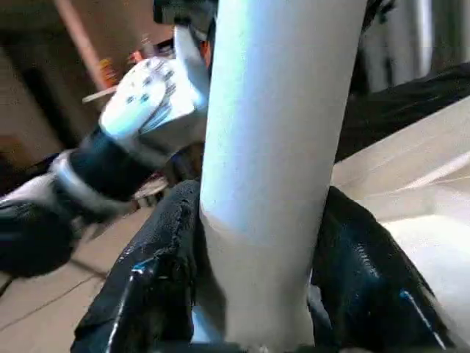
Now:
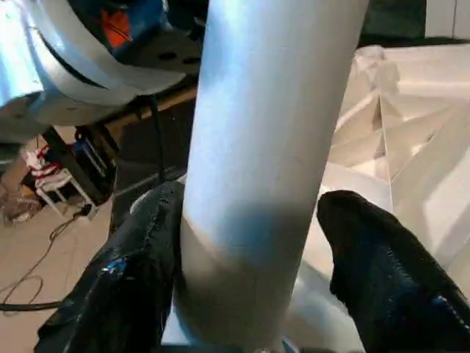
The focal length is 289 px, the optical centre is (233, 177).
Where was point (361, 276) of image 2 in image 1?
on the gripper
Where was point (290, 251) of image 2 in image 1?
on the gripper
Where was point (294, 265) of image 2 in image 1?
on the gripper
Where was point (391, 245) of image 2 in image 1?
on the gripper
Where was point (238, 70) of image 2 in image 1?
moved
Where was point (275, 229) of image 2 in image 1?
moved
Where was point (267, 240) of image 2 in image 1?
moved
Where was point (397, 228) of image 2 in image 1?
on the gripper
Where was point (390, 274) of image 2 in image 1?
on the gripper
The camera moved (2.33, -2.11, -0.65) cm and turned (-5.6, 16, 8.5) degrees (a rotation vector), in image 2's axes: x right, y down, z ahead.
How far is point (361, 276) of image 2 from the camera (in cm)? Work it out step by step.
Same point in image 1: it moves with the camera, so can't triangulate
Depth by eye ~ 7.8 cm
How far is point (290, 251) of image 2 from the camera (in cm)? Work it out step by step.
Same point in image 1: it moves with the camera, so can't triangulate
Depth by eye ~ 8.2 cm
